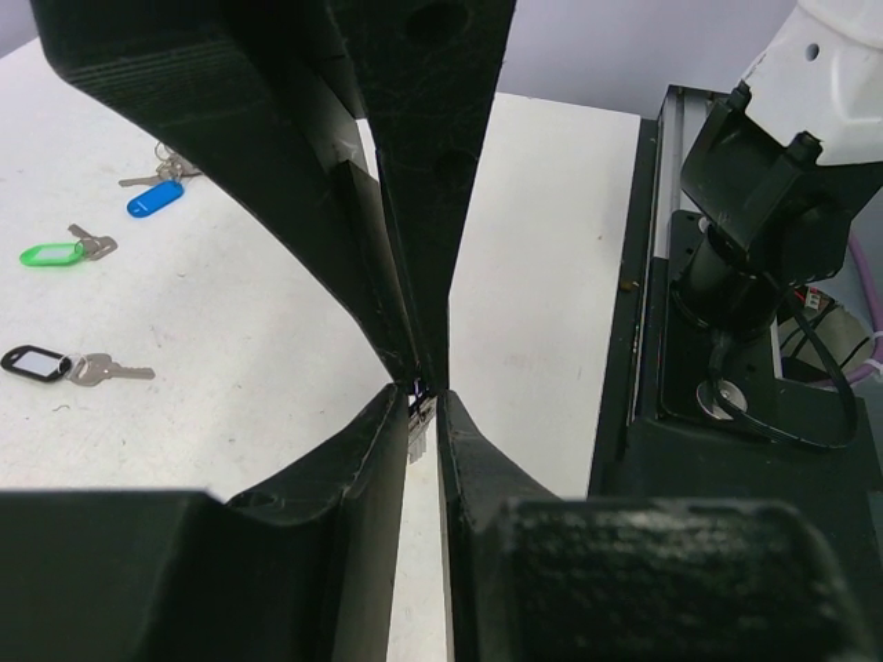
Prompt: On a centred gripper, which side is a bumper pad against the blue key seen at [152, 200] least needed, left or right?
Response: right

Prompt: As the camera sees it, are both 'the gripper isn't right of the blue key seen at [152, 200]' and 'the blue key seen at [152, 200] isn't left of the gripper' true?
Response: no

